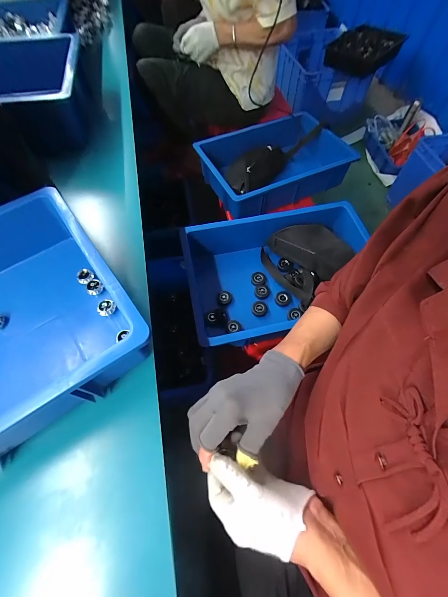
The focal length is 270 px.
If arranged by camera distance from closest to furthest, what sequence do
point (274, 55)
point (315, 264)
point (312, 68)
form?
point (315, 264) → point (274, 55) → point (312, 68)

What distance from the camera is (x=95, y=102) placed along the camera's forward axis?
2.132 ft

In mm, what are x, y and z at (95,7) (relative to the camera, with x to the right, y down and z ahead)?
(-424, -962, 890)

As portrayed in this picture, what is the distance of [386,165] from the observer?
155.2 centimetres

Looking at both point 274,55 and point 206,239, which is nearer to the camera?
point 206,239

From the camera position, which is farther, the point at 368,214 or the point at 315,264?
the point at 368,214

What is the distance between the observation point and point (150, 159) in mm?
1067

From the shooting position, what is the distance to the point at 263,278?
0.70 meters

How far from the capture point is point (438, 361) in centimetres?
17.1

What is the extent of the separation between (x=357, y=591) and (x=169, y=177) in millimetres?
1252

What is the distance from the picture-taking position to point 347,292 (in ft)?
1.20

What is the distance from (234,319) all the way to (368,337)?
1.319 feet

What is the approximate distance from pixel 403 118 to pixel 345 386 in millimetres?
2006

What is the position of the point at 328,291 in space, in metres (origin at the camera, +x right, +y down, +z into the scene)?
(0.166, -0.011, 0.429)

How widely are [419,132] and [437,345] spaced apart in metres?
1.80

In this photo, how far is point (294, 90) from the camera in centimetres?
176.7

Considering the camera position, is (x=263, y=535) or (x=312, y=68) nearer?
(x=263, y=535)

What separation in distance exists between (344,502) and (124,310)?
12.29 inches

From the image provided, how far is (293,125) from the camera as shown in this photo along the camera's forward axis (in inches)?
36.88

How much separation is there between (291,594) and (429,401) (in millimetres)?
297

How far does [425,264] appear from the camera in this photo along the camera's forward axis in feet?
0.75

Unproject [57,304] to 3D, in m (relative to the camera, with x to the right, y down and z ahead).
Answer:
(-0.258, 0.009, 0.417)

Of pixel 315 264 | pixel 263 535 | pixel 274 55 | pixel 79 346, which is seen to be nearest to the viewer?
pixel 263 535
